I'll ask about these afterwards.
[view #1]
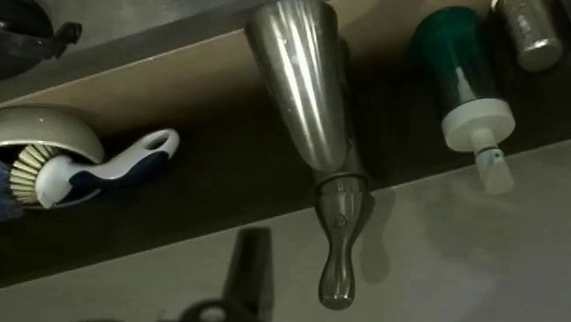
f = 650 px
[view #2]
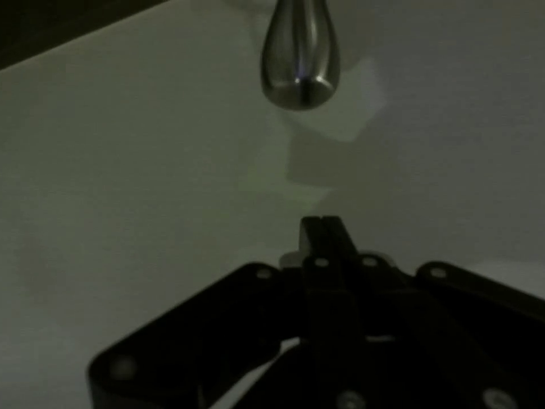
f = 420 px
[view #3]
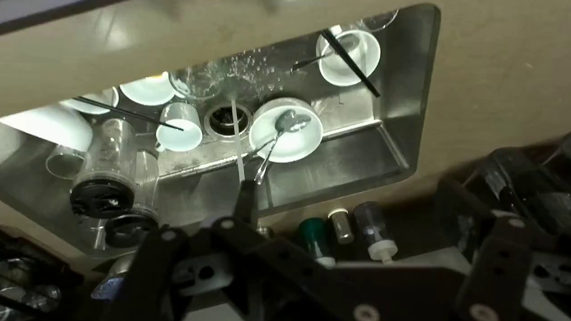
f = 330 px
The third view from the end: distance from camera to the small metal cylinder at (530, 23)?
54.1 cm.
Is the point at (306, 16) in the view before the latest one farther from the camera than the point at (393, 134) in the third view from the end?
No.
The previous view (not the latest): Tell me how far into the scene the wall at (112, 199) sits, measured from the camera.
31.4 cm.
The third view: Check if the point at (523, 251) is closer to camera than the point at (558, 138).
Yes.
